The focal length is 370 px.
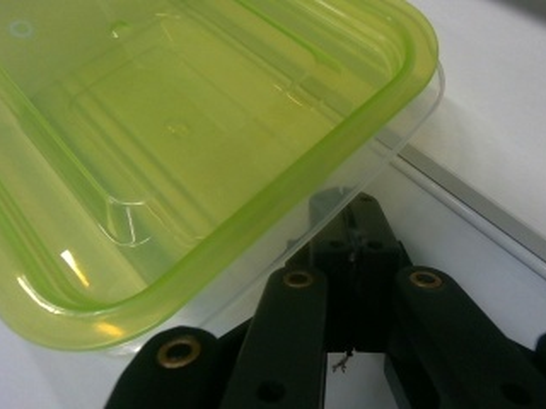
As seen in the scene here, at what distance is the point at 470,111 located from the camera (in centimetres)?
11.8

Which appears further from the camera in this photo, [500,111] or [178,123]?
[178,123]

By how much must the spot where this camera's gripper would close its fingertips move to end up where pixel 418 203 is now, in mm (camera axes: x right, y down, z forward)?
(31, -7, 9)

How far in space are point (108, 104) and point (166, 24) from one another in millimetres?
51

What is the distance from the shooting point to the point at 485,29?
5.25 inches

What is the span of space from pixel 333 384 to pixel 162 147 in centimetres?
9.8

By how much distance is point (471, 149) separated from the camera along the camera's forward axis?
11.2 cm

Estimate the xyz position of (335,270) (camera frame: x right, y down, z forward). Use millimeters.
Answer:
(13, 14, 77)

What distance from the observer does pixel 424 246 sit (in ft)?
0.374

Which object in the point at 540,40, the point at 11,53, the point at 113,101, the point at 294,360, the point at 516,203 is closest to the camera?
the point at 294,360

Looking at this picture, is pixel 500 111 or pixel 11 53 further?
pixel 11 53

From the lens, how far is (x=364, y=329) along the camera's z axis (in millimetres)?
78

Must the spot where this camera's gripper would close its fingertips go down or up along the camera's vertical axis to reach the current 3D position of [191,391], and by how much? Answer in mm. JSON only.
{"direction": "down", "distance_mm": 19}

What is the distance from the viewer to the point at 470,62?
127 millimetres

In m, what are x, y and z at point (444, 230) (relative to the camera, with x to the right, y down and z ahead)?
(0.055, 0.009, 0.115)

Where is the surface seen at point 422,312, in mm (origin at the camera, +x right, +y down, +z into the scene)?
(25, 18, 61)

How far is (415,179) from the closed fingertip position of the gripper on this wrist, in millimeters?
36

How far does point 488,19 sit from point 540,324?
0.368 feet

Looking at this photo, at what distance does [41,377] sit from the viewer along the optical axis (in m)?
0.111

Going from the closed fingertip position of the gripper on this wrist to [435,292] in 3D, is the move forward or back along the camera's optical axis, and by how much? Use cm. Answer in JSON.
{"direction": "back", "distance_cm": 4.5}

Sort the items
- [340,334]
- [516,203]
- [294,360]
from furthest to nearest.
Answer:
[516,203]
[340,334]
[294,360]

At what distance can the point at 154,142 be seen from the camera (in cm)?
14.1

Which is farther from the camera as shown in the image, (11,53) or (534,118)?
(11,53)

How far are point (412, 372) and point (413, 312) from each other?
12 mm

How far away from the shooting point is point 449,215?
0.117 metres

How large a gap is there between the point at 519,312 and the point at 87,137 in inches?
6.22

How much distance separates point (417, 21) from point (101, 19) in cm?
14.7
